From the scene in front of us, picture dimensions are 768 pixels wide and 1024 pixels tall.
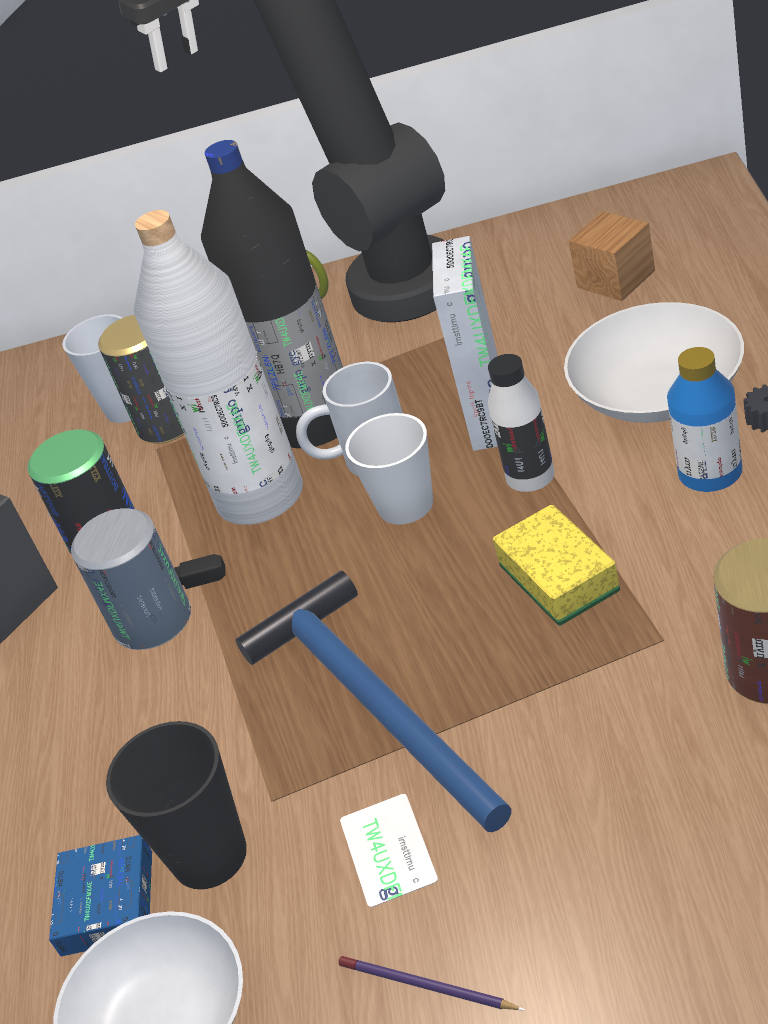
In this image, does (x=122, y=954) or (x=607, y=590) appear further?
(x=607, y=590)

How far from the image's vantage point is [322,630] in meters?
1.263

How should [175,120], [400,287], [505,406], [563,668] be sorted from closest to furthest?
[563,668] → [505,406] → [400,287] → [175,120]

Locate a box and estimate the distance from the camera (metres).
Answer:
[465,333], 1.336 metres

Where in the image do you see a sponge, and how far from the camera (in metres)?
(556, 564), 1.241 metres

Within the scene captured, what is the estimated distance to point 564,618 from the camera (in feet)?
4.051

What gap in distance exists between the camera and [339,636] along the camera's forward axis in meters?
1.289

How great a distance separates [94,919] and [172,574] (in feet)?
1.068

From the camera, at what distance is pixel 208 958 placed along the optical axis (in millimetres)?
1068

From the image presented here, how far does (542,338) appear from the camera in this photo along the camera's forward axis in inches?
60.39

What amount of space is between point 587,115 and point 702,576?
643 millimetres

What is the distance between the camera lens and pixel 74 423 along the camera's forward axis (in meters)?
1.620

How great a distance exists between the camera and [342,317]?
5.408ft

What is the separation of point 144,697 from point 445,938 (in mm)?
373

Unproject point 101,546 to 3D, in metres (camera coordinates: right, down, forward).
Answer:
(-0.240, 0.029, 1.279)

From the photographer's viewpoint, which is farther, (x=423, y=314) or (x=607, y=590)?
(x=423, y=314)

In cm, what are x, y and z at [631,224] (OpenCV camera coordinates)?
(25.3, -29.4, 154.2)

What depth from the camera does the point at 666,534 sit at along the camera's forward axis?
1.287m

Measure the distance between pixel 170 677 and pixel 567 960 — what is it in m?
0.450
